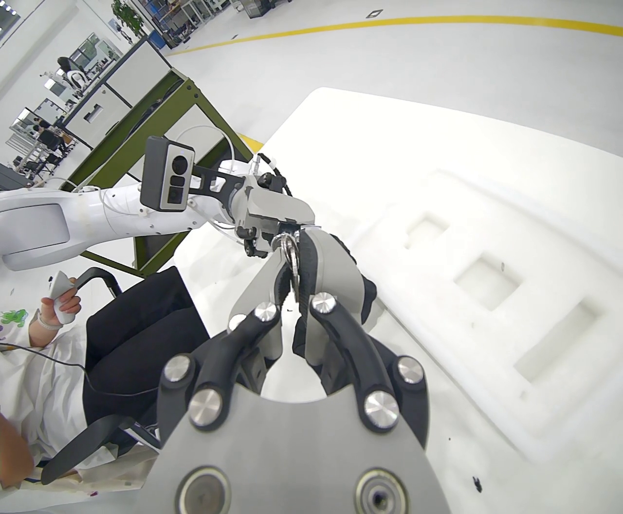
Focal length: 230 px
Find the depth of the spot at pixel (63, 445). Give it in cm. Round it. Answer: 52 cm
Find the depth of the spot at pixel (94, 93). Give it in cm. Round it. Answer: 133 cm
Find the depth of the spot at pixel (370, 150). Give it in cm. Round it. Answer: 44 cm
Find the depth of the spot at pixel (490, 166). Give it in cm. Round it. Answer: 32 cm
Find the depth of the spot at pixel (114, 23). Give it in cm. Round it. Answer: 429 cm
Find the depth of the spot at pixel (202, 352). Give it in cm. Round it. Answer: 8 cm
